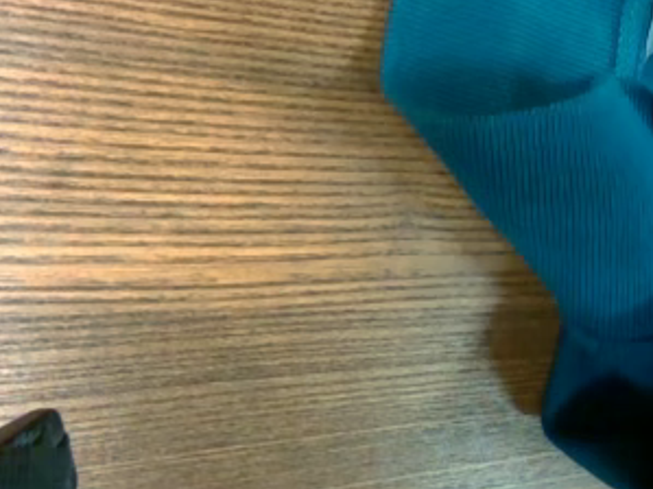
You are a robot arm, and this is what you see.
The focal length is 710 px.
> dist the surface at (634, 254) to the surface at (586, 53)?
5.2 cm
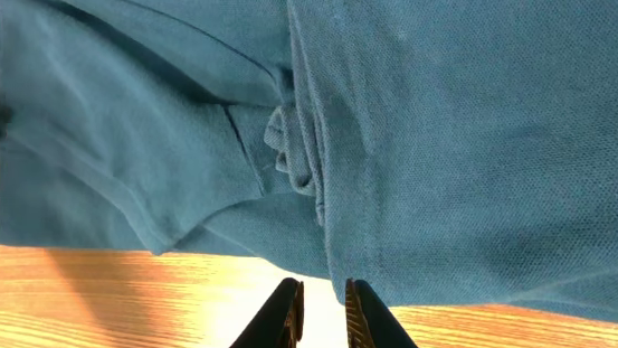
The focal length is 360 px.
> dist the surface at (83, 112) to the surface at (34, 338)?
25.7 cm
